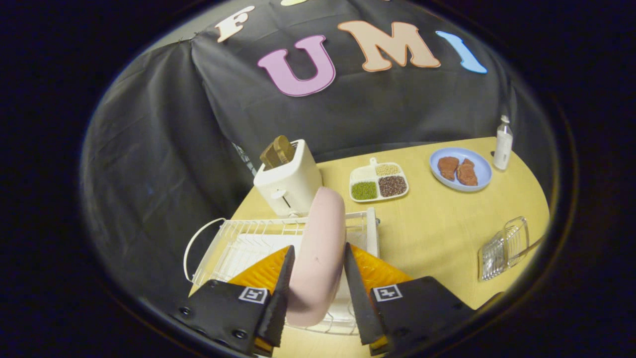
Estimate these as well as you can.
Please tell me the depth of pixel x=315, y=115 as seen from the camera. Roughly is fine. Say it as you would aloud.

sixty-four centimetres

Does pixel x=393, y=160 lie farther from the camera than pixel x=399, y=136? Return a boolean.

false

the depth at pixel x=339, y=94? Roughly is fine. Say it as you would aloud.

fifty-five centimetres

how far away is pixel x=237, y=106 from the camera in this shot
Roughly is fine. Say it as you would aloud.

sixty-two centimetres

Compute the norm of the vector from pixel x=393, y=160 to pixel x=350, y=268. Roughly is fine. Say it as you would aloud.

fifty centimetres

distance from camera to pixel x=350, y=268? Roughly is fine. Say it as you would aloud.

ten centimetres

